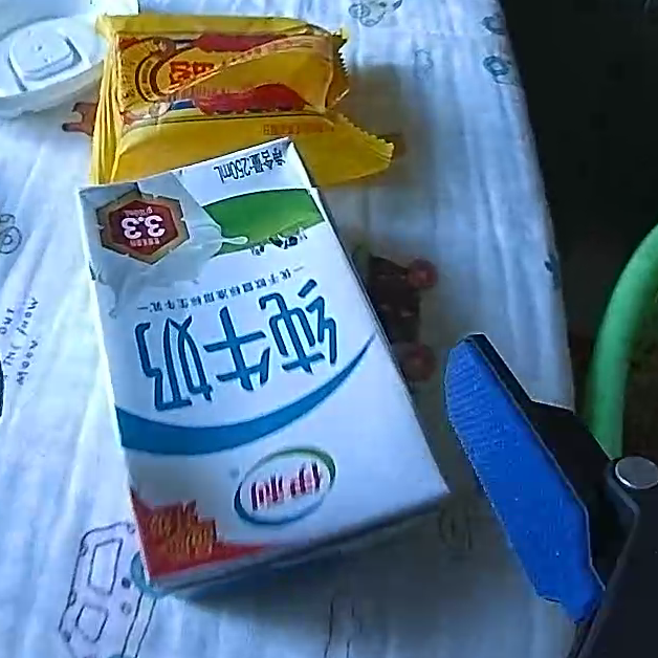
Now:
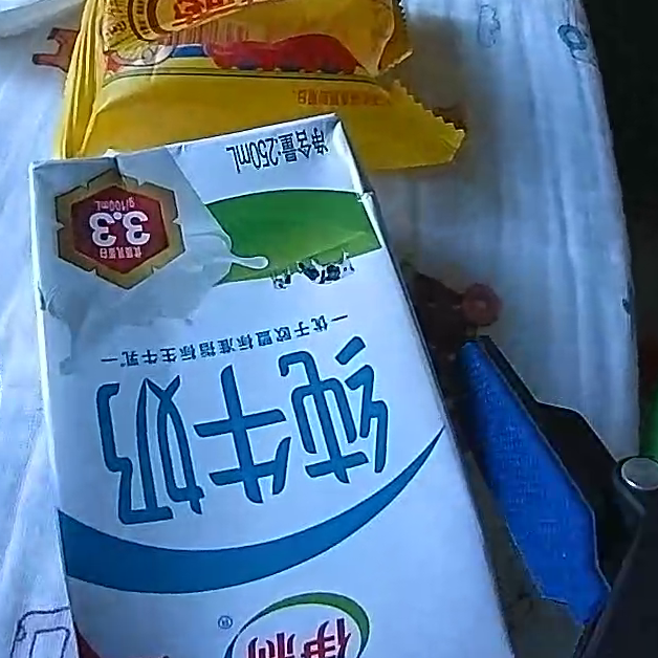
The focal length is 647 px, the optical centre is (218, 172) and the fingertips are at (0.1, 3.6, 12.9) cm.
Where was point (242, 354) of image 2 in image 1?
[233, 298]
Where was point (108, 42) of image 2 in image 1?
[122, 105]
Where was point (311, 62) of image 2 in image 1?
[271, 104]
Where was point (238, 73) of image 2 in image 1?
[219, 117]
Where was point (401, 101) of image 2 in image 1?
[343, 127]
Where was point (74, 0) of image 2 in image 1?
[91, 79]
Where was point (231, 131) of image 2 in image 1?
[216, 156]
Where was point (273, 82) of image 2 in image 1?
[245, 121]
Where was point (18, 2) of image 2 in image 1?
[45, 83]
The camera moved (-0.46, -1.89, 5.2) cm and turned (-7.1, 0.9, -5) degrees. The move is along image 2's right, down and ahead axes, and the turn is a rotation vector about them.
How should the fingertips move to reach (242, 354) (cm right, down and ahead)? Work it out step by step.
Match in image 1: (233, 298)
Lens distortion: small
With the camera's turn undone = (233, 298) rotated by (7.1, -0.9, 5) degrees = (215, 217)
Parallax in y = 217 - 354 = -137 px
Pixels from centre = 217 - 172 = 45 px
Depth = (focal length * move down - pixels from centre * move ahead) / parallax = (647 * (-1.89) - 45 * 5.2) / (-137) = (-1222.83 - 234) / (-137) = -1456.83 / (-137) = 10.6 cm
Right of the camera = (x - centre x) * depth / focal length = (242 - 218) * 10.6 / 647 = 0.4 cm
Down from the camera = (y - centre y) * depth / focal length = (354 - 172) * 10.6 / 647 = 3.0 cm
From the fingertips = (right, down, depth) - fingertips = (0.4, 3.0, 10.6) - (0.1, 3.6, 12.9) = (0.3, -0.6, -2.3) cm
Would the fingertips close on that exact spot? maybe
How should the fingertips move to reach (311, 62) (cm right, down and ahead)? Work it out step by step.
Match in image 1: (271, 104)
Lens distortion: small
With the camera's turn undone = (271, 104) rotated by (7.1, -0.9, 5) degrees = (271, 26)
Parallax in x = 271 - 311 = -40 px
Pixels from centre = 271 - 218 = 53 px
Depth = (focal length * move right - pixels from centre * move ahead) / parallax = (647 * (-0.46) - 53 * 5.2) / (-40) = (-297.62 - 275.6) / (-40) = -573.22 / (-40) = 14.3 cm
Right of the camera = (x - centre x) * depth / focal length = (311 - 218) * 14.3 / 647 = 2.1 cm
Down from the camera = (y - centre y) * depth / focal length = (62 - 172) * 14.3 / 647 = -2.4 cm
From the fingertips = (right, down, depth) - fingertips = (2.1, -2.4, 14.3) - (0.1, 3.6, 12.9) = (2.0, -6.0, 1.4) cm
Would the fingertips close on that exact spot? no
